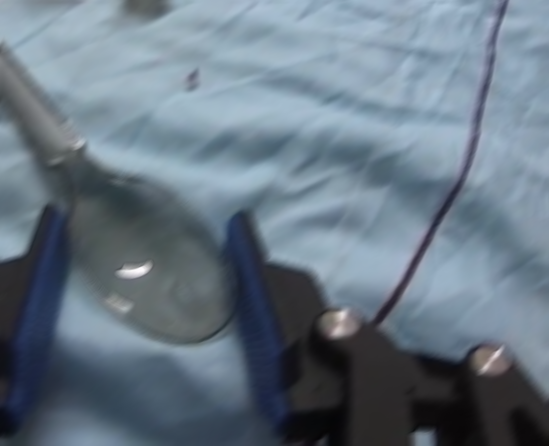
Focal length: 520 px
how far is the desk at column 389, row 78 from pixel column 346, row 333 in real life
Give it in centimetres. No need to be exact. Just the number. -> 11
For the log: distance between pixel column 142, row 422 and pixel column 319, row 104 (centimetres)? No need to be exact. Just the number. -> 10
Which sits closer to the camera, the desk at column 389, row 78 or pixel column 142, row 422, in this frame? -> pixel column 142, row 422
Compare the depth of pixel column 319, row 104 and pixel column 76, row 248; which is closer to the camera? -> pixel column 76, row 248
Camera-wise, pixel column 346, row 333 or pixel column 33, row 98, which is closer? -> pixel column 346, row 333
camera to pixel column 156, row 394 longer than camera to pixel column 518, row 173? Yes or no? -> No.
